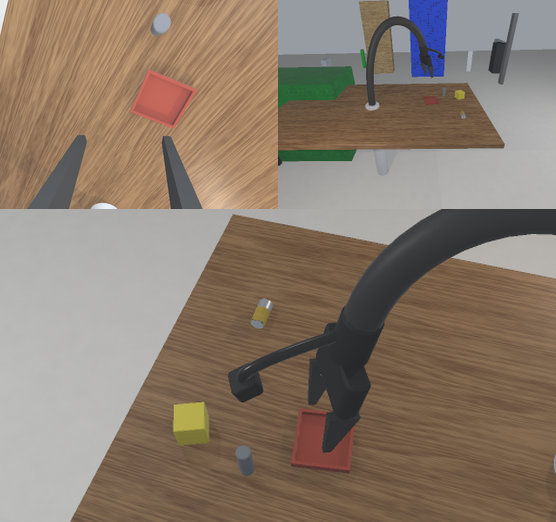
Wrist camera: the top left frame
<question>Need the camera-distance difference: the tray at <162, 99> minus the cylinder at <160, 24>. [centimeters] Roughly is fine. Leave out the unit.</question>
<answer>10</answer>
<question>depth of pixel <117, 198>
[centimeters] Roughly is fine. Leave out the unit.</question>
<answer>41</answer>
<question>How much more distant than pixel <164, 34> is pixel <233, 168>? [centimeters] Roughly is fine. Leave out the unit.</question>
<answer>11</answer>
